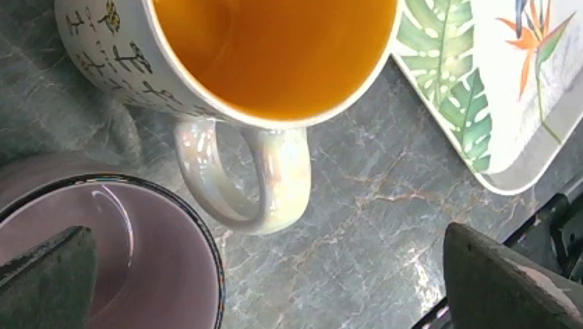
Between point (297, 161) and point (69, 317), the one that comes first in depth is point (69, 317).
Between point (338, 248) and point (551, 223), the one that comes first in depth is point (338, 248).
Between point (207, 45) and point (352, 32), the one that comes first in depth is point (352, 32).
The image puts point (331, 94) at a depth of 19.0 centimeters.
